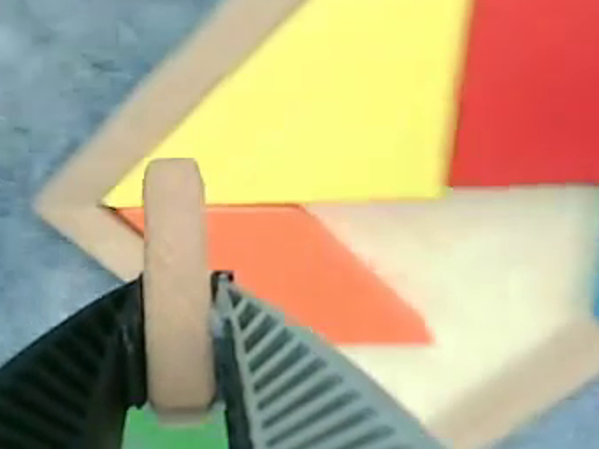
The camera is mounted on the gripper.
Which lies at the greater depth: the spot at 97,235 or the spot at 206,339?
spot at 97,235
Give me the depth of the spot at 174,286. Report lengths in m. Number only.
0.115
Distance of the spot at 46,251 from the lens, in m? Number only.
0.173
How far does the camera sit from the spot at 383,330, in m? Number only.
0.179
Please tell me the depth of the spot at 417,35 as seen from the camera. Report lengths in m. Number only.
0.148
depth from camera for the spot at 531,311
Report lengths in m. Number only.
0.189
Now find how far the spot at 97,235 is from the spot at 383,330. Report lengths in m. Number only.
0.066
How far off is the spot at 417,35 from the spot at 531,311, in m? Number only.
0.074
